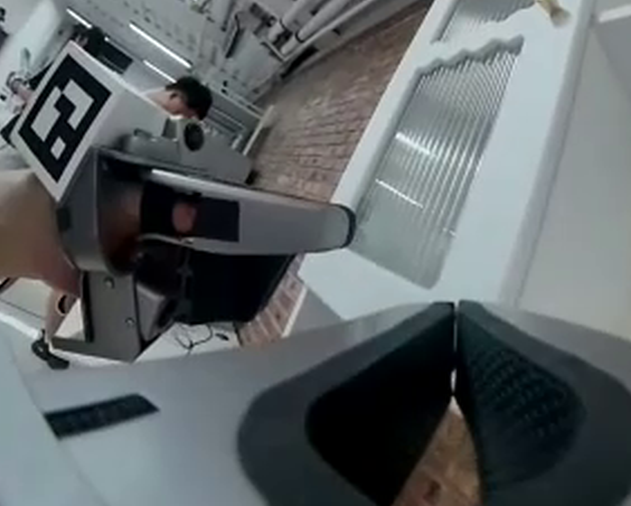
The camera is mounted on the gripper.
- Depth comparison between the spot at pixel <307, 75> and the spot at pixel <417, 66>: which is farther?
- the spot at pixel <307, 75>
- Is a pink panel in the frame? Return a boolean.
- false
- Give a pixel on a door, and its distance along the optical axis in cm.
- <459, 115>, 28.6 centimeters
